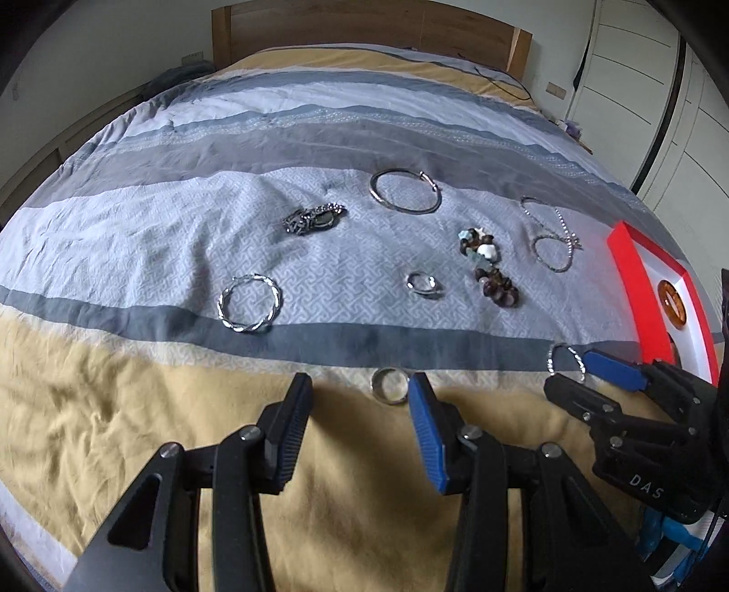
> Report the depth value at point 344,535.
Estimated at 8.9cm.
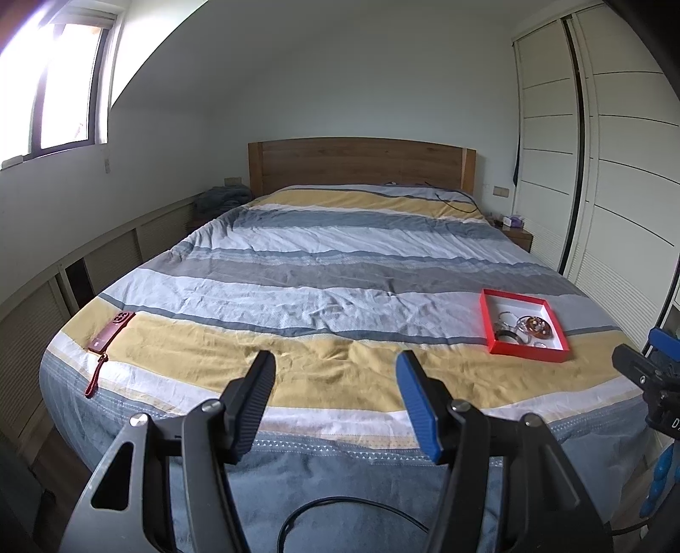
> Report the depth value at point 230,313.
Estimated at 56.4cm.
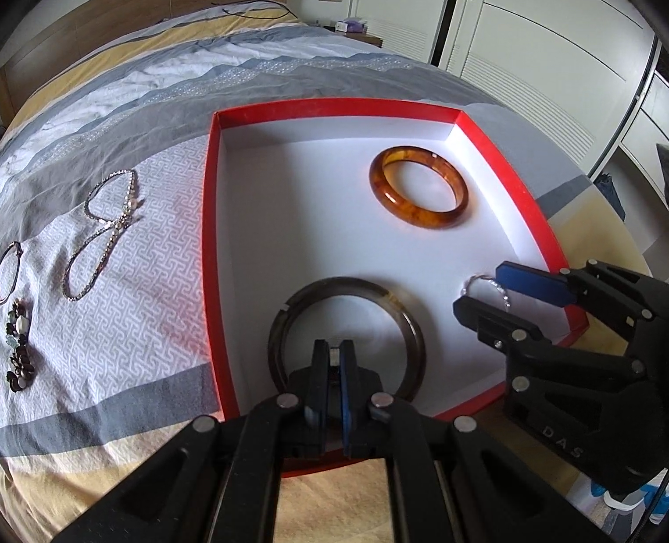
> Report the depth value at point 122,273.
Estimated at 12.8cm.
